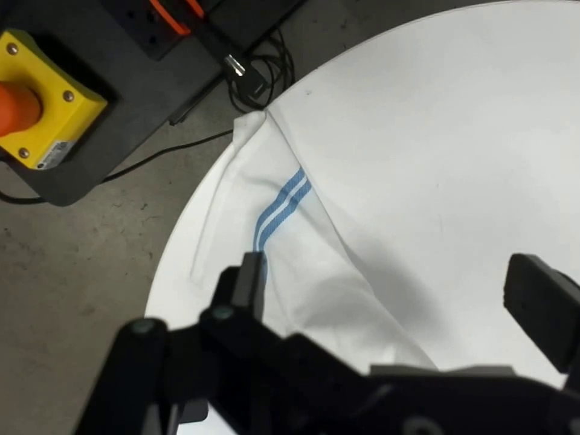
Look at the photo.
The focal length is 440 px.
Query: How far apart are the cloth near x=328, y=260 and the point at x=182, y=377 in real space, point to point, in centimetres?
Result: 41.0 cm.
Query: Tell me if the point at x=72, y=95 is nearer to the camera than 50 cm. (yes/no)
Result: Yes.
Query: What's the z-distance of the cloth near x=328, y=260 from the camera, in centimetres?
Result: 51.6 cm.
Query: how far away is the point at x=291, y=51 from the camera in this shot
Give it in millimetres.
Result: 1170 mm.
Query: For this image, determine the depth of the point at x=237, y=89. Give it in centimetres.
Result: 118.3 cm.
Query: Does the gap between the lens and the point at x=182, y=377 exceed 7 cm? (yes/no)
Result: Yes.
